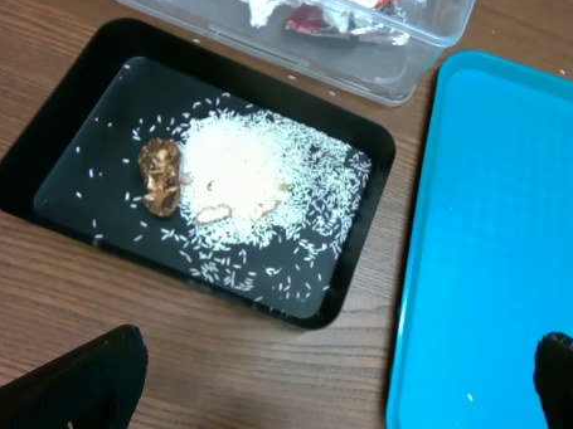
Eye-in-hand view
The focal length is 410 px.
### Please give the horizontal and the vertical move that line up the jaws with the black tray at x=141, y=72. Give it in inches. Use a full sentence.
The gripper is lined up with the black tray at x=141, y=72 once it moves 7 inches left and 1 inch up.

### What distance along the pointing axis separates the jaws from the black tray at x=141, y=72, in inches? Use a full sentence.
Projected onto the approach axis, the distance from the fingertips to the black tray at x=141, y=72 comes to 12 inches.

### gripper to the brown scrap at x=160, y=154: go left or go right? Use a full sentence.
In this image, the brown scrap at x=160, y=154 sits on the gripper's left.

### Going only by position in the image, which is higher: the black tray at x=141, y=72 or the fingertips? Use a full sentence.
In the image, the black tray at x=141, y=72 appears higher than the fingertips.

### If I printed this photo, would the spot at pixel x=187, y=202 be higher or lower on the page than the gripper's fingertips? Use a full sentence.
The spot at pixel x=187, y=202 is higher in the photo.

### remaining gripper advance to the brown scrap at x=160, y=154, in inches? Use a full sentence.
Along the tool axis, the brown scrap at x=160, y=154 sits beyond the tool tip by 9 inches.

